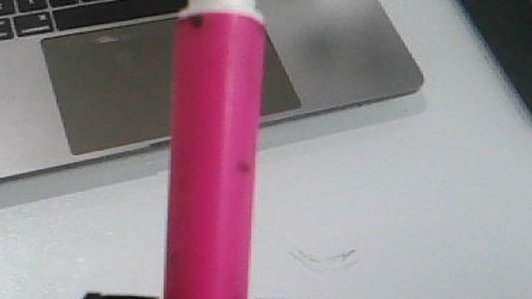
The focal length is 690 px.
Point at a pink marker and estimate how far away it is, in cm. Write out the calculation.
Position in the image: (220, 43)
Edge pixels: (167, 272), (247, 276)
Size in the image = sqrt((247 - 167)**2 + (276 - 272)**2) = 80 px
Real size ~ 1.3 cm
Depth = focal length * real size / size in the image = 690 * 1.3 / 80 = 11.2 cm
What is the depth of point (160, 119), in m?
0.390
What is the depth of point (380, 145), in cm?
41.0
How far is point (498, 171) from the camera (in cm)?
41.0
